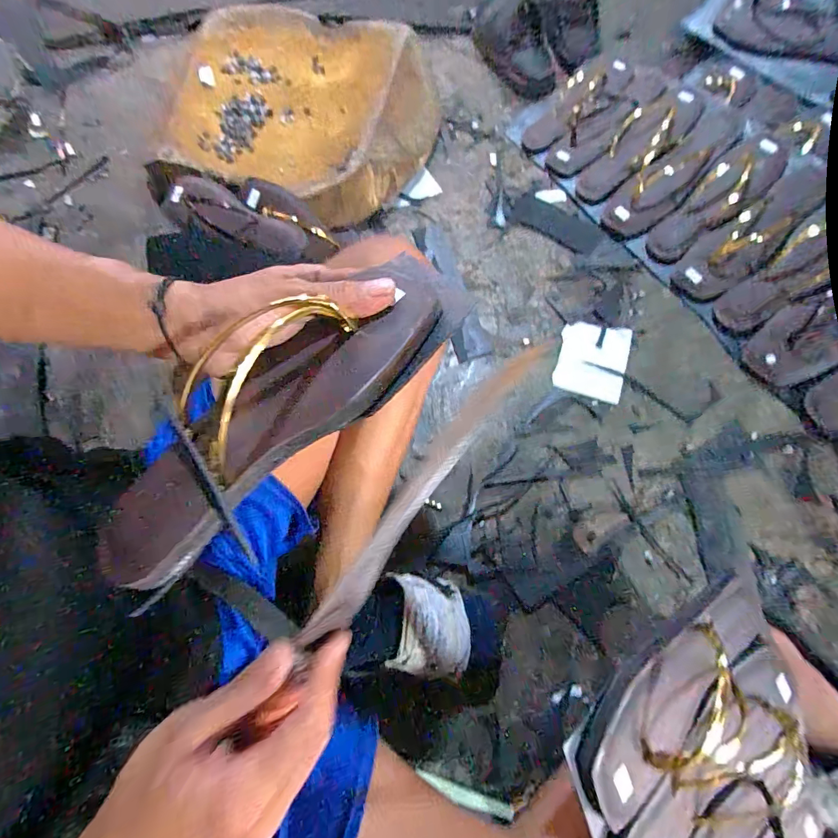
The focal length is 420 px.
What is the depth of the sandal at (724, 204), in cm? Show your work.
Opposite edges: (656, 261), (775, 142)
Actual size ≈ 27.0 cm
Size in pixels = √((775 − 656)² + (261 − 142)²) = 168 px
Depth = focal length × actual size ÷ size in pixels = 420 × 27.0 ÷ 168 = 67.5 cm
